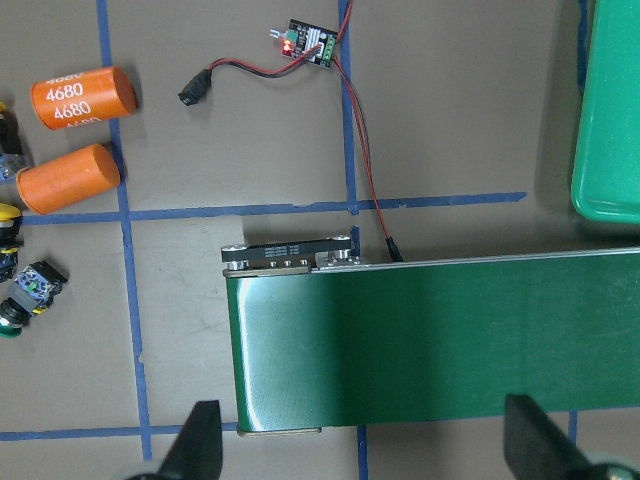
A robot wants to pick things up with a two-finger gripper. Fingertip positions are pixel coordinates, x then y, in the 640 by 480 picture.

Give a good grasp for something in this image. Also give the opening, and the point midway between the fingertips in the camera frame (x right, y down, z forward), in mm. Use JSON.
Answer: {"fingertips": [[182, 76], [216, 100]], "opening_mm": 40, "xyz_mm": [-124, -155, 467]}

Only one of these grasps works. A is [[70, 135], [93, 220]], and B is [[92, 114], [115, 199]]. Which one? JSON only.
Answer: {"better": "A", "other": "blocked"}

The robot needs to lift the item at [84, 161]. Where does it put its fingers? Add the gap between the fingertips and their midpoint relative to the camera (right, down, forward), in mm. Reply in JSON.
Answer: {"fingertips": [[63, 148], [89, 211]], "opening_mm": 67, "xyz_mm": [-251, -63, 472]}

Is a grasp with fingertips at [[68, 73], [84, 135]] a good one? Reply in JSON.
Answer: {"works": true}

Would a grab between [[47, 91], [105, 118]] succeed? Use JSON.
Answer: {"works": false, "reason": "finger_hits_object"}

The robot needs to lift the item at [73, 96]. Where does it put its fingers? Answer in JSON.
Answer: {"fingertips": [[82, 69], [98, 134]]}

